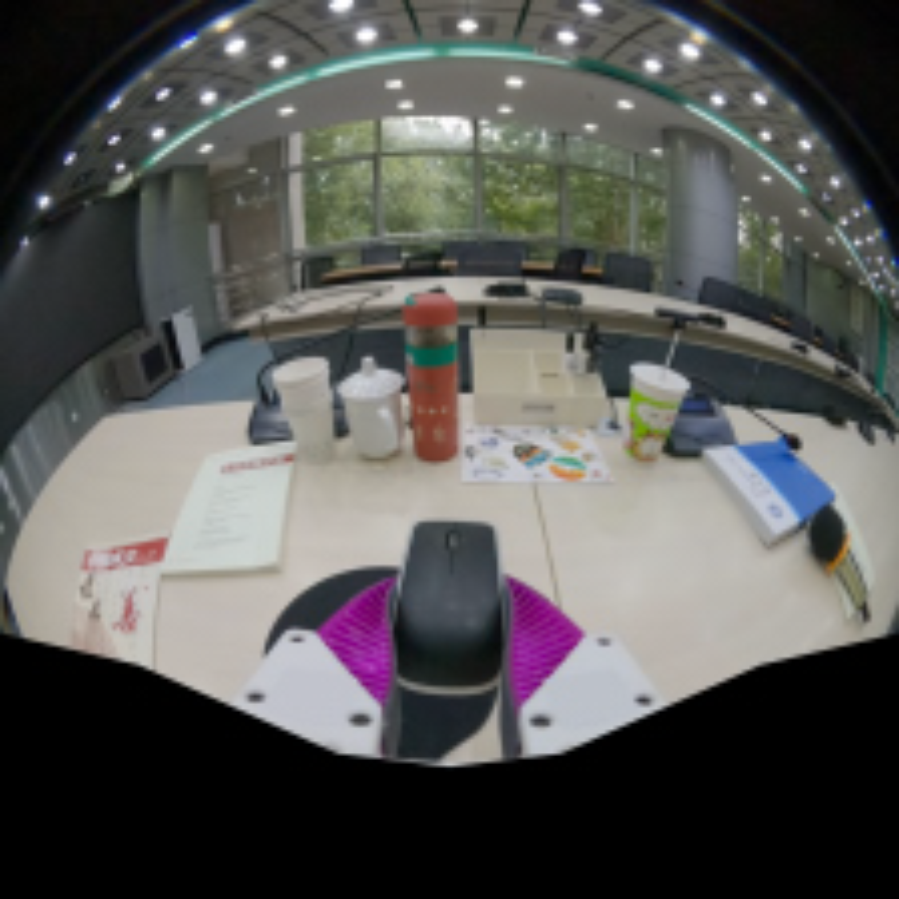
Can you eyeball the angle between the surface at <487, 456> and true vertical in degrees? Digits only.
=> 89
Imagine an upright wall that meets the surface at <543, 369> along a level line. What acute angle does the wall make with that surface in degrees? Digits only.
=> 64
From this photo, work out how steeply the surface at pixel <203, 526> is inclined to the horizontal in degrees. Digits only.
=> 1
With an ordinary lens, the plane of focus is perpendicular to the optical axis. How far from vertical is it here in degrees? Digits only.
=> 35
